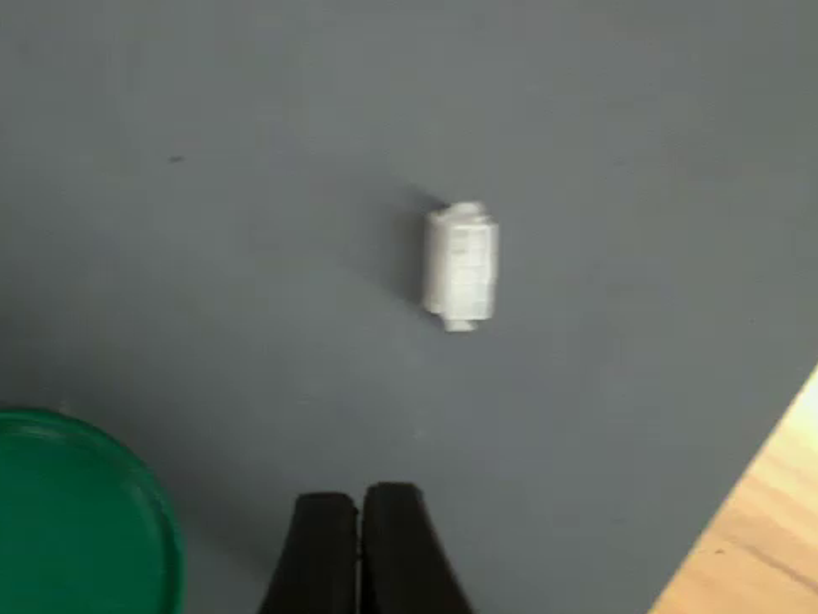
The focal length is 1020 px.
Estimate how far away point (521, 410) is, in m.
0.27
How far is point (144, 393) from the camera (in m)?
0.26
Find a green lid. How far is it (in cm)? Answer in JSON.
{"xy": [7, 553], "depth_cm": 26.5}
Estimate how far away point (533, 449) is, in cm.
27.5
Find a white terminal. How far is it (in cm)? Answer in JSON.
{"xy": [462, 232], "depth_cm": 24.5}
